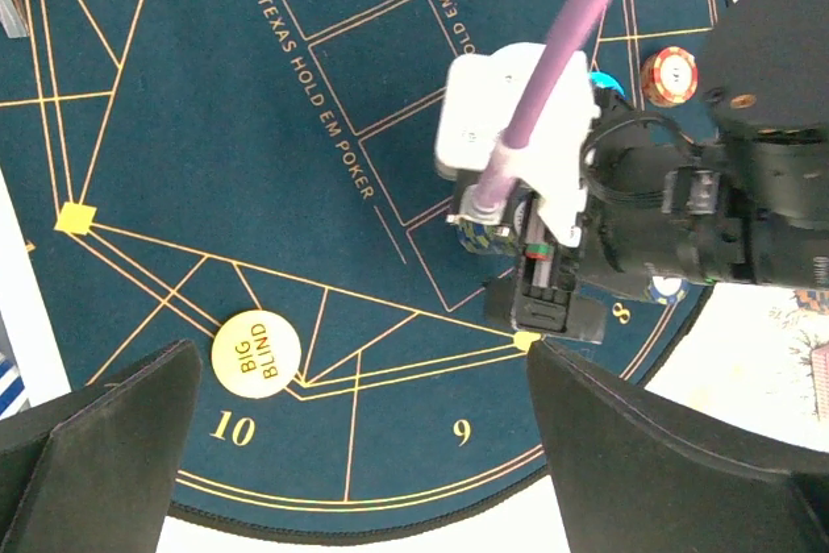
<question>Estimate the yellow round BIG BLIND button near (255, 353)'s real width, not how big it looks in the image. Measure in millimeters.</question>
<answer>51</answer>
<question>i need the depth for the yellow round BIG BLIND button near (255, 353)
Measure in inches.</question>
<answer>12.8</answer>
